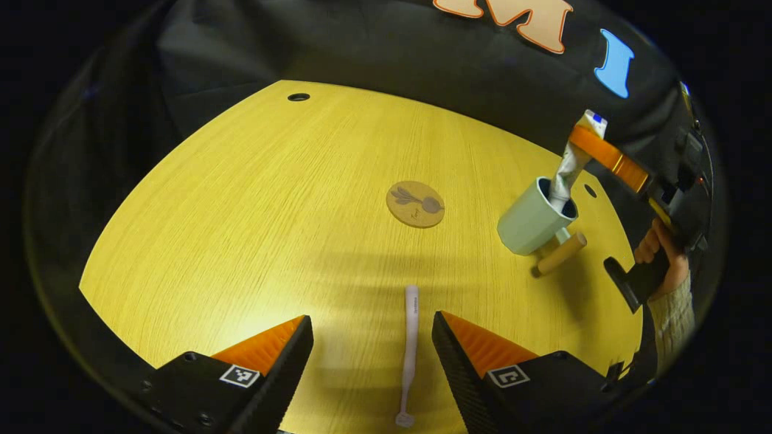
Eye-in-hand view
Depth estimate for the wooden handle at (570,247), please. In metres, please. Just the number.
0.199
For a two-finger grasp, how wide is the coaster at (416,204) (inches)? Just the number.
2.9
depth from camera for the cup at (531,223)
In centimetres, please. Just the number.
23.9
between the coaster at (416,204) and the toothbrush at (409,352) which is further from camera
coaster
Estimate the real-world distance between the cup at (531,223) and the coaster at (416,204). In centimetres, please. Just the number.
14.6
